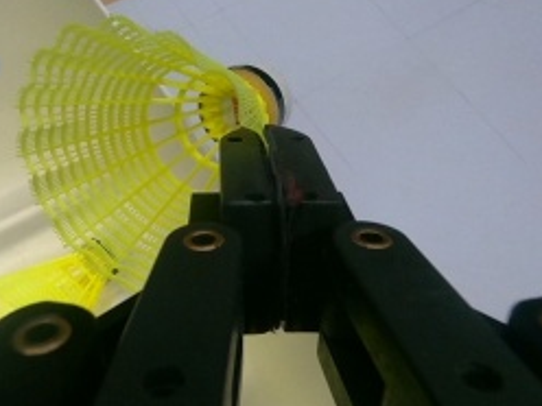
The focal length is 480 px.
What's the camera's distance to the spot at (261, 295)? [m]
0.090 m.
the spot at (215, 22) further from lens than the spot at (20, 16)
Yes.
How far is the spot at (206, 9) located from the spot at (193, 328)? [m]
0.368 m.
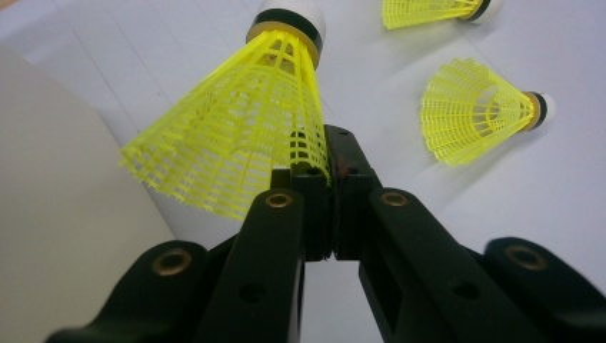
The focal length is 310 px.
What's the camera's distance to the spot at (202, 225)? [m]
0.209 m.
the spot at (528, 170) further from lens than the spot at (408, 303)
Yes.
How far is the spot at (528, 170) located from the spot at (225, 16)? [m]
0.250 m.
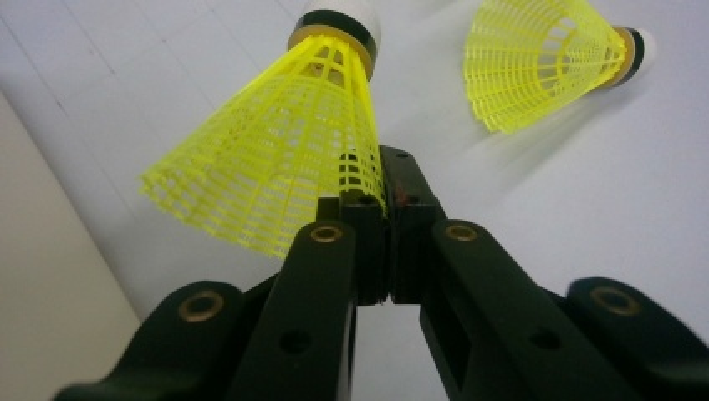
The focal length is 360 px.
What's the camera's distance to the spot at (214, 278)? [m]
0.162 m.
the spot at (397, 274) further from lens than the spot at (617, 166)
No.
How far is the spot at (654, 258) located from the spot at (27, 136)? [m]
0.299 m.
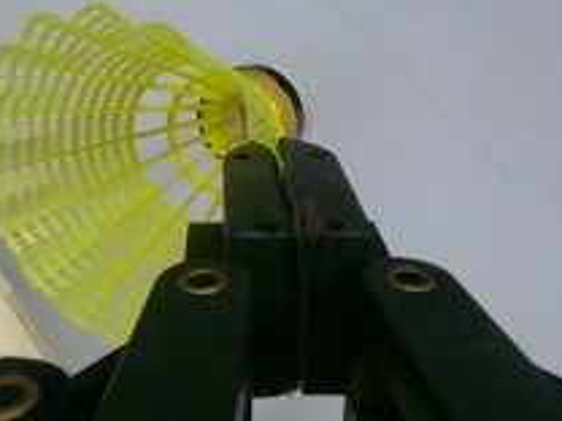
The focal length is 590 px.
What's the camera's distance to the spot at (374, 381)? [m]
0.080 m.
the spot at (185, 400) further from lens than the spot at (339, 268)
No.
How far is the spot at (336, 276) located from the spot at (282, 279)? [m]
0.008 m.
